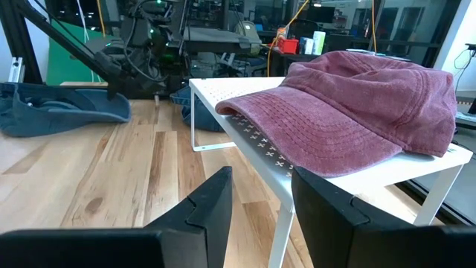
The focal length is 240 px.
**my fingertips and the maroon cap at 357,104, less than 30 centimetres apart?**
Yep

